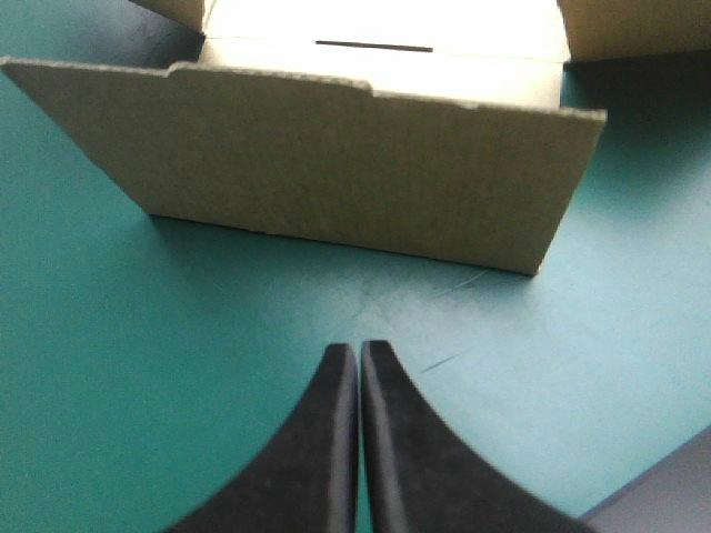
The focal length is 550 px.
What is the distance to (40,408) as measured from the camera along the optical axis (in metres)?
0.229

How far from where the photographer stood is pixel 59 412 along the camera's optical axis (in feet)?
0.747

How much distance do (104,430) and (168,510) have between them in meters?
0.042

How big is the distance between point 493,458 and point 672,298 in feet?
0.299

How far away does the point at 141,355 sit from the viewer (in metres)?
0.232

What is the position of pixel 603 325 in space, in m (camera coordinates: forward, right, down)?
(0.210, 0.096, 0.033)

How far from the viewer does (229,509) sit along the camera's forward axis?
0.062 metres

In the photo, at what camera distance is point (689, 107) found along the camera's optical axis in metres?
0.238

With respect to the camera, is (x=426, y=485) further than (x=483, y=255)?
No

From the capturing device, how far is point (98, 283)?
246mm

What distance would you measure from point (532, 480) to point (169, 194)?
17.7 cm

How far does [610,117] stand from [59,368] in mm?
260

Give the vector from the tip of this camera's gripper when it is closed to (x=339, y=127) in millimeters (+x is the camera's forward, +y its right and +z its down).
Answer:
(41, -5, -64)

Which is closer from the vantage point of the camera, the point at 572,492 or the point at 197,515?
the point at 197,515

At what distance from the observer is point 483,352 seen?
0.698ft

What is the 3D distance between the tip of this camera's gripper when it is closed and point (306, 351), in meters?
0.106

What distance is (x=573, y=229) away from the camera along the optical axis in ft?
0.739

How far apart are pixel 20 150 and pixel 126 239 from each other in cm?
8.1

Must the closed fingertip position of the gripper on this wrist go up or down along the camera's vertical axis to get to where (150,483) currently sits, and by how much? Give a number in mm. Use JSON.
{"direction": "down", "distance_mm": 62}

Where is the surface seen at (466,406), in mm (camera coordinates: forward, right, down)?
(207, 43, 63)

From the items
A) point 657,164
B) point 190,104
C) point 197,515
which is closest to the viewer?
point 197,515

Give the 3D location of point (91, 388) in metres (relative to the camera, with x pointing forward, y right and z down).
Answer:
(0.229, -0.107, 0.062)

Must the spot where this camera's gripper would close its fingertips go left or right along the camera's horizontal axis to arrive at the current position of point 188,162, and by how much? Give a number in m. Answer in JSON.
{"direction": "left", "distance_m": 0.061}

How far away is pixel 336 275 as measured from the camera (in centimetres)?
23.3

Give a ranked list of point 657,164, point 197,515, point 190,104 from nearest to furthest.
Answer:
point 197,515 < point 190,104 < point 657,164

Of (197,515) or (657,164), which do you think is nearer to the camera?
(197,515)

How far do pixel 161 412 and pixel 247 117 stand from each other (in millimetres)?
128
